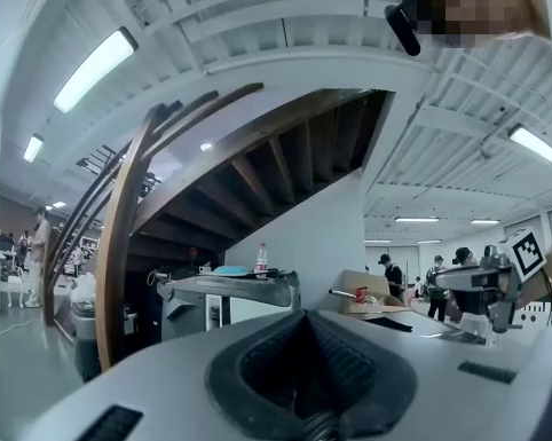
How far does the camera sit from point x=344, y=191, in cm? around 209.5 cm
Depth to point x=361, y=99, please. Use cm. around 105.6 cm
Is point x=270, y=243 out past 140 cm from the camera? yep
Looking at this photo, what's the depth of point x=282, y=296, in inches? around 31.3 in
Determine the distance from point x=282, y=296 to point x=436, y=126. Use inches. around 75.2 in
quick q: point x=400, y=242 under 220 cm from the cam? nope
